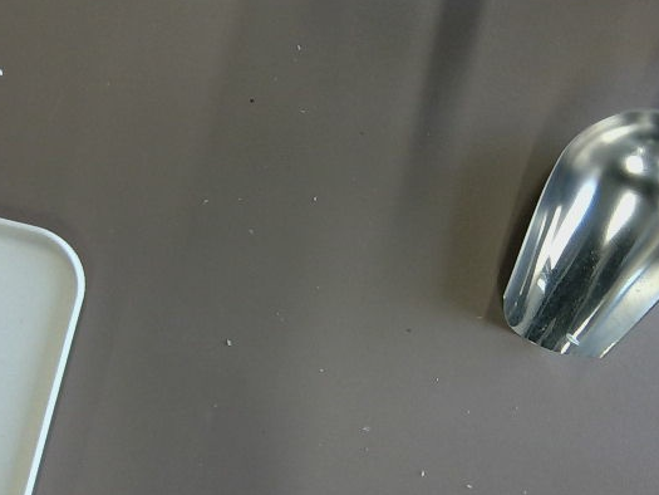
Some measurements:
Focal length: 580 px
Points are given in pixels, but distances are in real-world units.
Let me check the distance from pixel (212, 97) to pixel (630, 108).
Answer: approx. 259 mm
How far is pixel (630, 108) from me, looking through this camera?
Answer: approx. 354 mm
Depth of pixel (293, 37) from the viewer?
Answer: approx. 351 mm
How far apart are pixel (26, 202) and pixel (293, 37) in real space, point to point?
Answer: approx. 186 mm
